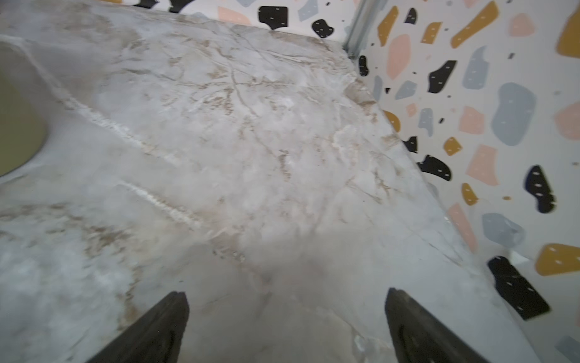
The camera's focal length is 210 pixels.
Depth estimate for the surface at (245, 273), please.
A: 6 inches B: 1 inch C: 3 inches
A
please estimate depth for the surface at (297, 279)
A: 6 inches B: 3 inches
A
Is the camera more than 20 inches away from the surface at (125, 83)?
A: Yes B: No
B
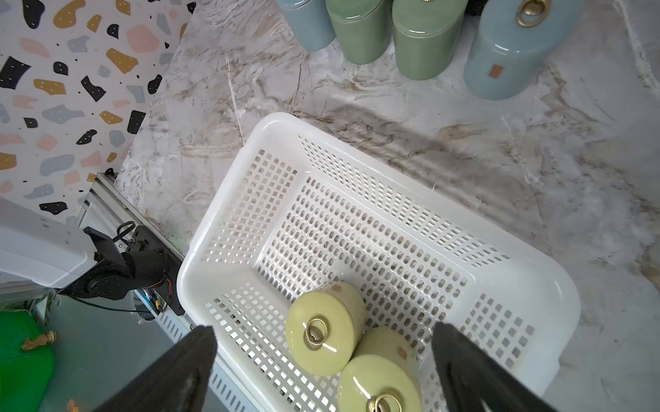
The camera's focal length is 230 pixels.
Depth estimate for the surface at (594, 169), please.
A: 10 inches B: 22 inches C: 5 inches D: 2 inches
A
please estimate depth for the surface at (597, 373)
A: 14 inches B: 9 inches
B
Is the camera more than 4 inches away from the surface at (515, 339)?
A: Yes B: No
A
